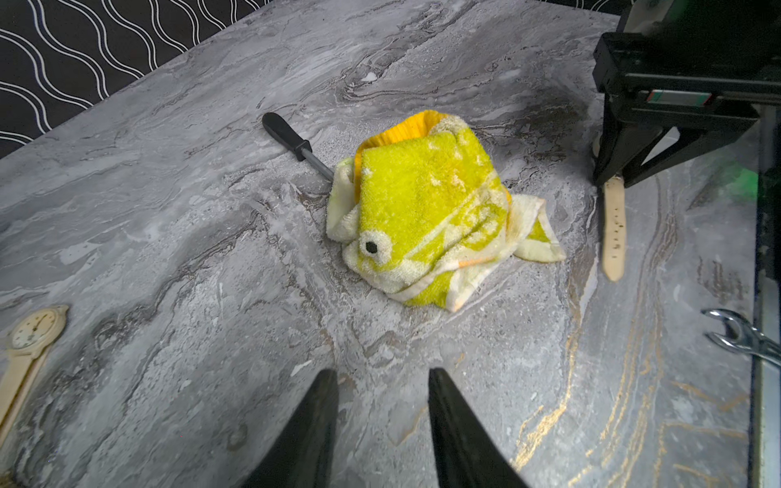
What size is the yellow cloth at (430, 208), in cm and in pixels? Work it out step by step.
True size: about 12.7 cm
Edges: (392, 127), (471, 293)
Size in pixels = sqrt((471 - 392)^2 + (293 - 127)^2) = 184 px
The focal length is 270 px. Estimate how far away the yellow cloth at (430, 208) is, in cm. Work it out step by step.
Depth = focal length * true size / size in pixels = 270 * 12.7 / 184 = 18.6 cm
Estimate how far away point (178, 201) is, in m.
0.28
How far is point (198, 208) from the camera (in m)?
0.27
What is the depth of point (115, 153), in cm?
32.4
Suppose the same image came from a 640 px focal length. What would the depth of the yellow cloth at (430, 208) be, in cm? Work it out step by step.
Depth = focal length * true size / size in pixels = 640 * 12.7 / 184 = 44.2 cm
